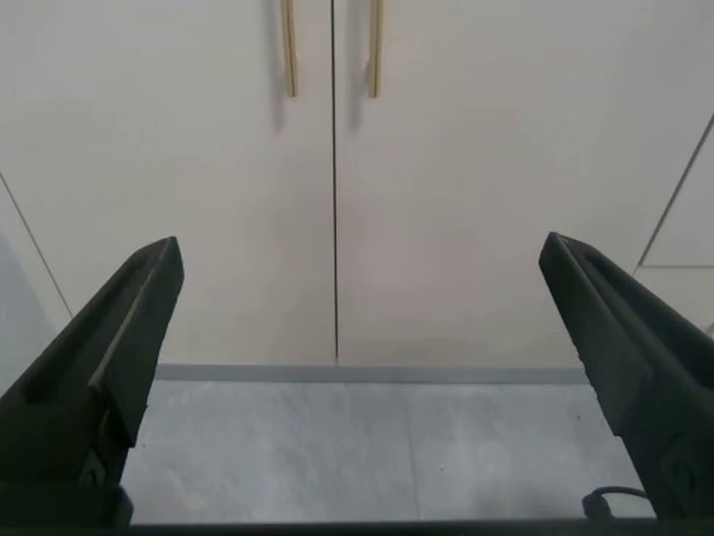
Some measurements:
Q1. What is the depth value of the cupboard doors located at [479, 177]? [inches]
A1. Looks like 23 inches.

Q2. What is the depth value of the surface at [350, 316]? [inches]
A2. 29 inches from the camera.

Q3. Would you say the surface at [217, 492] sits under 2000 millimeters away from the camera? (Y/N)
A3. Y.

